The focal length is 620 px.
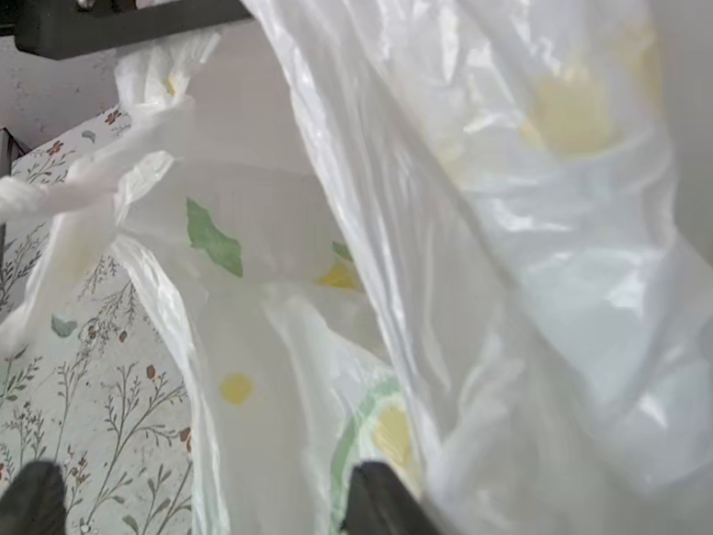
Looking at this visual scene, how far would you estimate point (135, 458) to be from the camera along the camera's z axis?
32.7 cm

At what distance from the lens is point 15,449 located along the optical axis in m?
0.35

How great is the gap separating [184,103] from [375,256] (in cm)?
8.5

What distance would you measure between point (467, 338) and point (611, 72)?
1.84 inches

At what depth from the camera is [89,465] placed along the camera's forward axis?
332 mm

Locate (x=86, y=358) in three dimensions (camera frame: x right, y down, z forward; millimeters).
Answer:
(-171, 54, 377)

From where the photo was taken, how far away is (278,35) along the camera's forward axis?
12.1 centimetres

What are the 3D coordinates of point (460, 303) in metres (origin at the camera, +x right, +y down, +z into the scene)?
(0.016, 0.005, 0.116)

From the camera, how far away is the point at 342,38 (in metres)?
0.12

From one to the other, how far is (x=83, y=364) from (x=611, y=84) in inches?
13.80

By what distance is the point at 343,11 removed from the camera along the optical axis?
12.4 cm

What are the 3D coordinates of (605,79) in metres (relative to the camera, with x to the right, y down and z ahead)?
(0.038, -0.029, 0.109)

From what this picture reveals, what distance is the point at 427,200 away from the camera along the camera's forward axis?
0.12 metres

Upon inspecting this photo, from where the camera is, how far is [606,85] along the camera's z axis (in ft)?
0.36

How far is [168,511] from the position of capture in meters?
0.31
